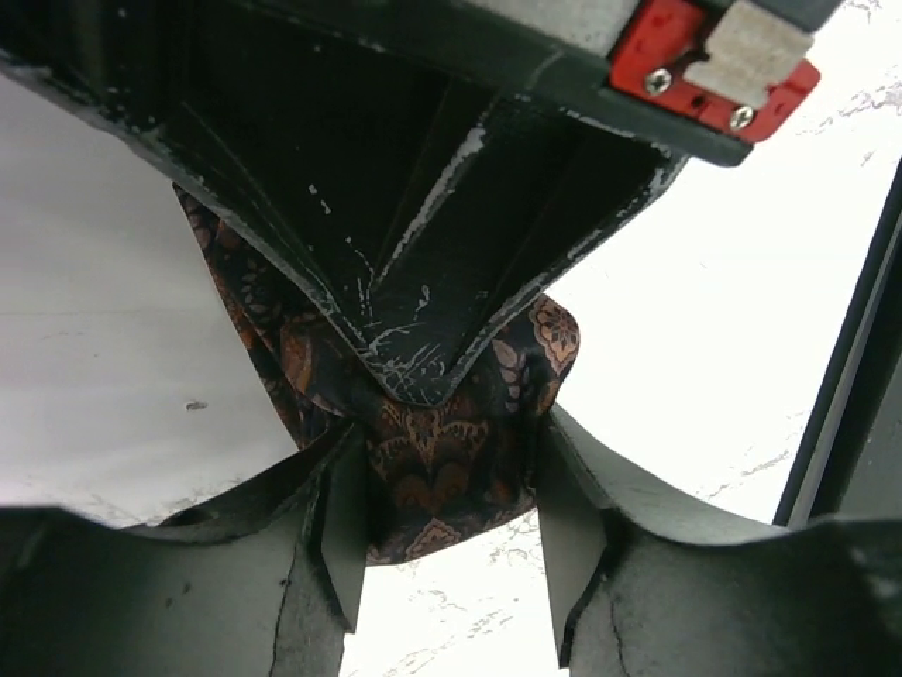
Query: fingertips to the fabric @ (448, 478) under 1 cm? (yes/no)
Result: no
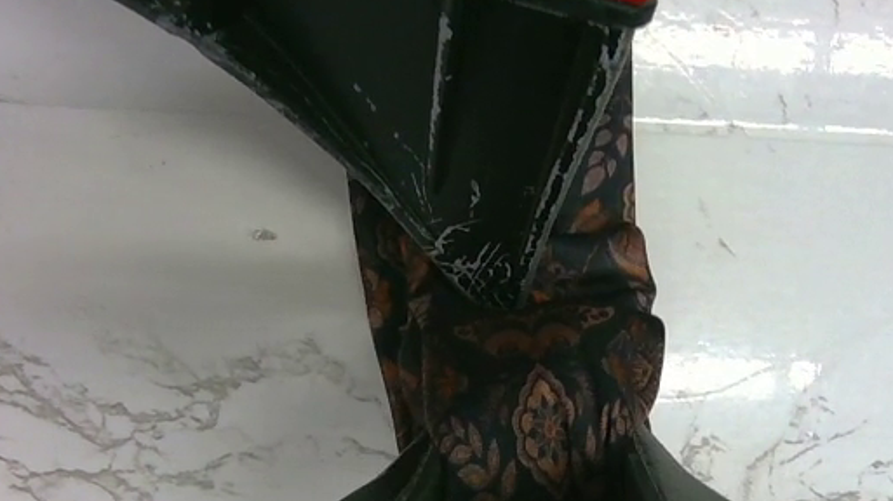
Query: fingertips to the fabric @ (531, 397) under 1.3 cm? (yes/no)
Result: no
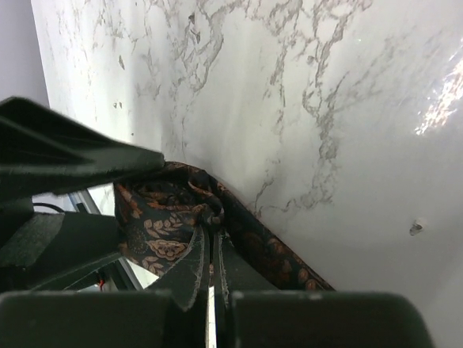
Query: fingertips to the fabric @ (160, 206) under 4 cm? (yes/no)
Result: yes
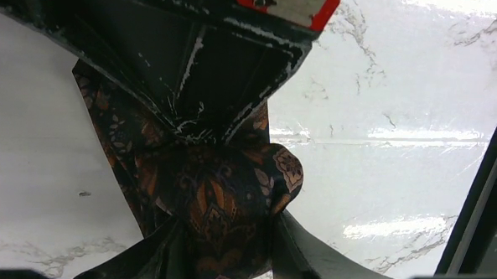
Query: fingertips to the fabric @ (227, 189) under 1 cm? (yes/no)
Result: no
